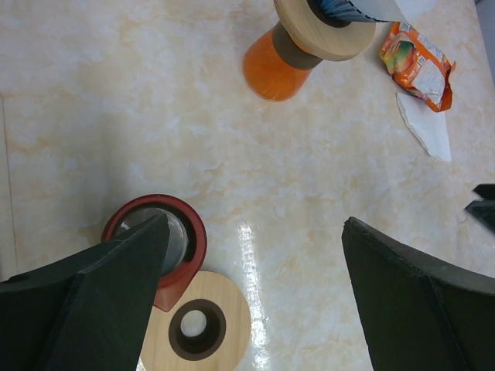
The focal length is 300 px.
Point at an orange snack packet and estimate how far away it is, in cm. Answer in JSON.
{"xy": [416, 65], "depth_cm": 51.1}
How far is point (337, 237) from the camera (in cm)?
43.0
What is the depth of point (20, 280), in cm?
7.2
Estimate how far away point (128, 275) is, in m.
0.105
